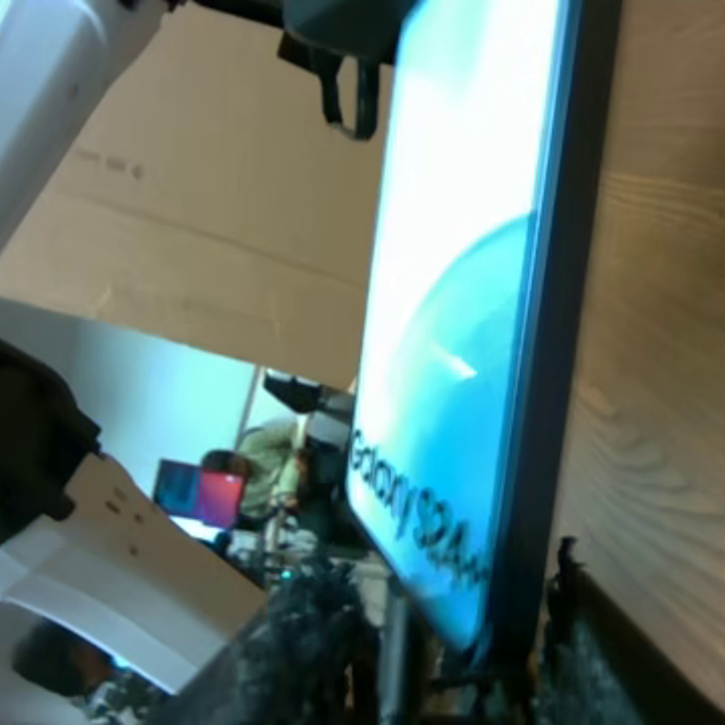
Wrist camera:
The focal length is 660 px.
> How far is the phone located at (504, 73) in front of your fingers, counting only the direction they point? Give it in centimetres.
2.2
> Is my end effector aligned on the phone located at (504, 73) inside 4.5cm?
No.
